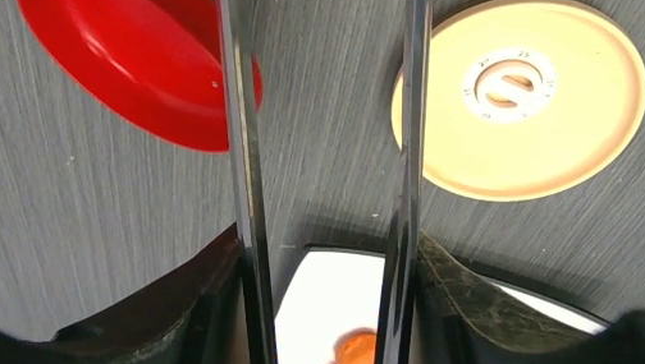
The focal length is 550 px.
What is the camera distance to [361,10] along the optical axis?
0.245 m

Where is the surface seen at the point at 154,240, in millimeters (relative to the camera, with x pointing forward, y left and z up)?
(386, 116, -40)

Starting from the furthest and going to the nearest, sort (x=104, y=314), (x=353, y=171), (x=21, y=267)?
1. (x=21, y=267)
2. (x=353, y=171)
3. (x=104, y=314)

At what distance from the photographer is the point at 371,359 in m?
0.414

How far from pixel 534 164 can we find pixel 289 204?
14.4 cm

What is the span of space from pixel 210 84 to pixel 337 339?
0.234 meters

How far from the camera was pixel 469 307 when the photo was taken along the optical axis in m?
0.083

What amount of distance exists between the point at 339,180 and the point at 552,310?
16.1cm

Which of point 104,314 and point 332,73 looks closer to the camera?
point 104,314

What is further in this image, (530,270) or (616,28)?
(530,270)

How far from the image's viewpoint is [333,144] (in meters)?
0.304

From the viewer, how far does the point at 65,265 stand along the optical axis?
16.57 inches

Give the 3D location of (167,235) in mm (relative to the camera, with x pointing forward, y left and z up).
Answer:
(380, 105, -36)

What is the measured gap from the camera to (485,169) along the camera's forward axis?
28.6 cm

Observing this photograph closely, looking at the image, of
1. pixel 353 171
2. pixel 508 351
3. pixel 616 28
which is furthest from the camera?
pixel 353 171

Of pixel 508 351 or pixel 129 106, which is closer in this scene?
pixel 508 351

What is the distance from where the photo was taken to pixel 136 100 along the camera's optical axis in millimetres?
284

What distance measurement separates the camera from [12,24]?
0.903 ft

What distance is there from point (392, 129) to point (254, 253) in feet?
0.601

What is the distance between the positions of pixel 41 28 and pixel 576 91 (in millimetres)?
244

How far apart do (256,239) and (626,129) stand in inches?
8.10

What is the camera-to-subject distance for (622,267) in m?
0.346

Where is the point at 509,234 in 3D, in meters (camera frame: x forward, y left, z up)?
(0.336, -0.115, -0.032)
